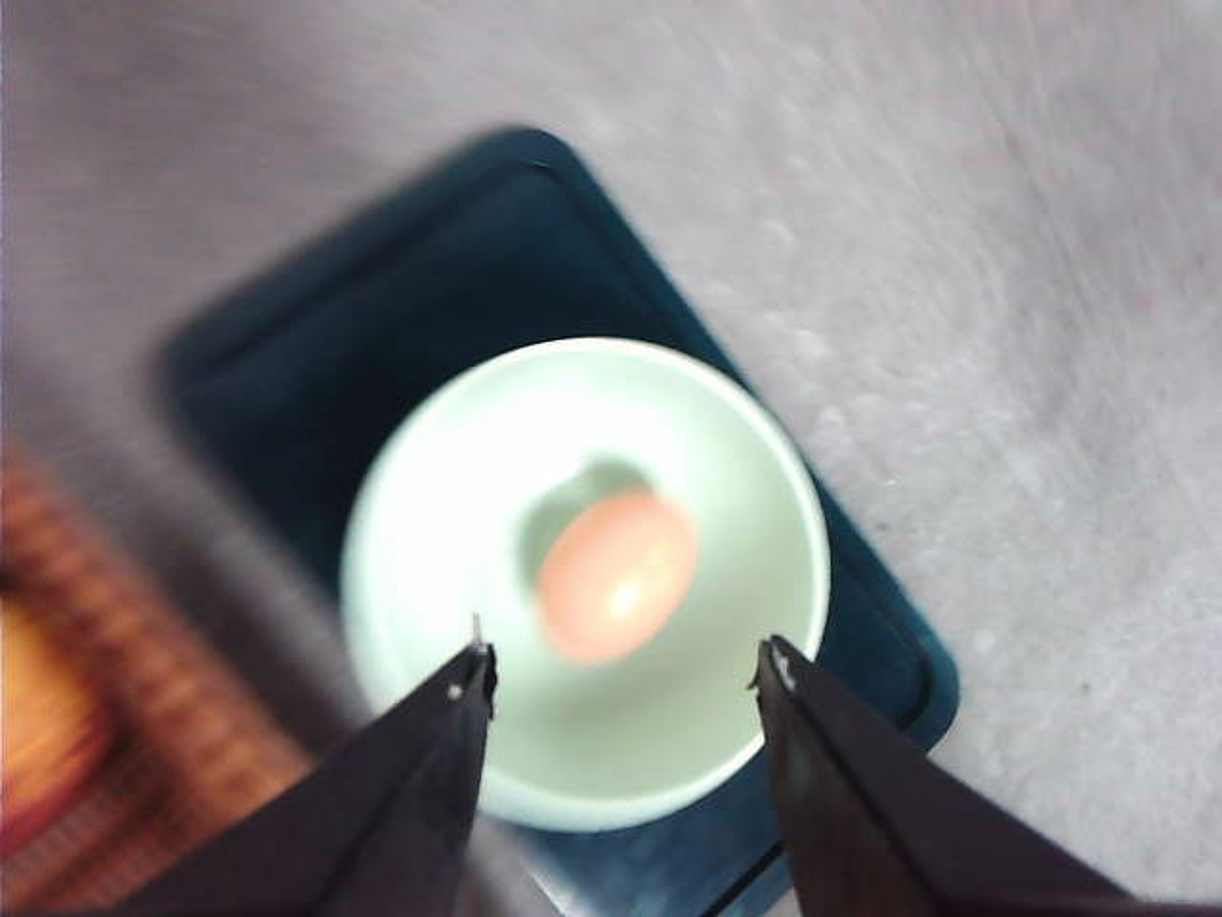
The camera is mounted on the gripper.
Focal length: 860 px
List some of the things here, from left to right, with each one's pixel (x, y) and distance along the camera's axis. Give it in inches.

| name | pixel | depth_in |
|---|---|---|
| brown wicker basket | [193, 753] | 8.5 |
| dark blue tray | [293, 383] | 11.3 |
| light green bowl | [453, 520] | 10.9 |
| orange egg | [619, 570] | 11.8 |

